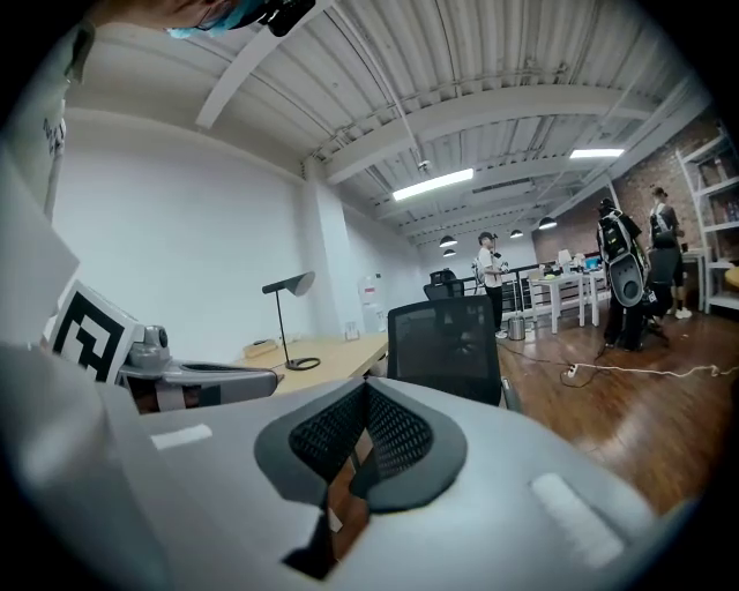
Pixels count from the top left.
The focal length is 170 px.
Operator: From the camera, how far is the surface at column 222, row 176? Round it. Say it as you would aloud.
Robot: Four feet
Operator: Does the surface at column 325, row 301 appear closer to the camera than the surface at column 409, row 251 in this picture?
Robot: Yes
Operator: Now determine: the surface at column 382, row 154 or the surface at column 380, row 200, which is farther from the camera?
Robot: The surface at column 380, row 200
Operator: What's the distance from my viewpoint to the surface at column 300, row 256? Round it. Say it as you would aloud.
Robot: Six feet
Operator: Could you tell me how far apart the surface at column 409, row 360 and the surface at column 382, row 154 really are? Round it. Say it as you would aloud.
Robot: Seven feet
